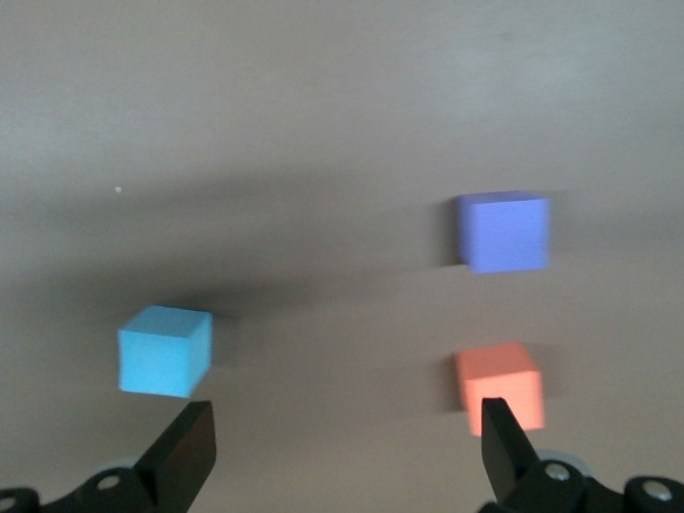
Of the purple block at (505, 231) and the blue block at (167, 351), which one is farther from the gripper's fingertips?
blue block
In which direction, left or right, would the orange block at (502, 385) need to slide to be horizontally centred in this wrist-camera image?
left
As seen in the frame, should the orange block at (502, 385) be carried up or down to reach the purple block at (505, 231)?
up
